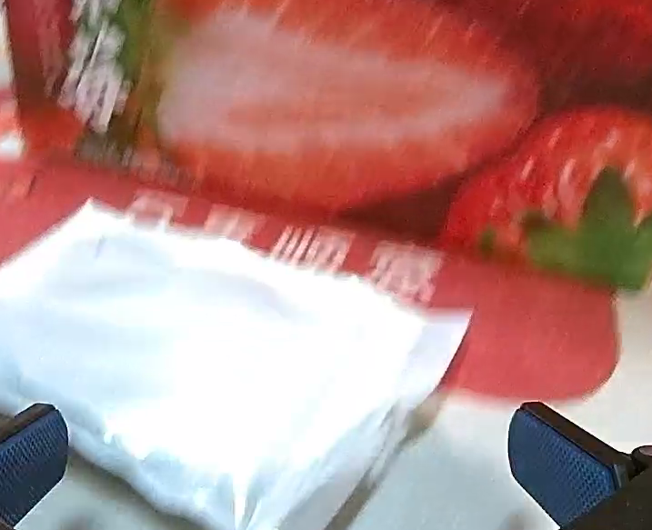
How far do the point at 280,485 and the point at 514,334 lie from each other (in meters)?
0.114

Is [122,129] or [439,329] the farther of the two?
[122,129]

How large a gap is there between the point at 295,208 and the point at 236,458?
0.492 feet

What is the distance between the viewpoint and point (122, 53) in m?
0.286

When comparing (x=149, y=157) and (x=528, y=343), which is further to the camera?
(x=149, y=157)

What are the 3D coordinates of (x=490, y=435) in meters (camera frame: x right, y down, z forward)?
(0.051, 0.052, 0.201)

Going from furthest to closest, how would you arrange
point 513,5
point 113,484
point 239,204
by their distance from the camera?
point 239,204, point 513,5, point 113,484

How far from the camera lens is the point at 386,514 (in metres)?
0.177

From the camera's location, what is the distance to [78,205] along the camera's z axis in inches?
11.77

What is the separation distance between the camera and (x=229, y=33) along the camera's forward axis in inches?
10.36

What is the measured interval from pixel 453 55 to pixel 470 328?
0.326 ft

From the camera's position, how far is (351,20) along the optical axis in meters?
0.244

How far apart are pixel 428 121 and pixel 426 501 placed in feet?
0.466

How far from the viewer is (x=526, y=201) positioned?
0.848 feet

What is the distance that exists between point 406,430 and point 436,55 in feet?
0.438

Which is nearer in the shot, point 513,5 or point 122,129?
point 513,5

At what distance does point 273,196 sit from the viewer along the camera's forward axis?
0.299 metres

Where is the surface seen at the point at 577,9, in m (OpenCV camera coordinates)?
(0.088, -0.087, 0.212)

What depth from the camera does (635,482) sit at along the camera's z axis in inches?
3.22

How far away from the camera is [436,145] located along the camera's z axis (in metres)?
0.259

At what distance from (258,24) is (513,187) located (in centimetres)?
11.9

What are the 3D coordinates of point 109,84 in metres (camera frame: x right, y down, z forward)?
(-0.100, -0.084, 0.297)

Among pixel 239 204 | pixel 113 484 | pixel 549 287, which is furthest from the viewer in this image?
pixel 239 204
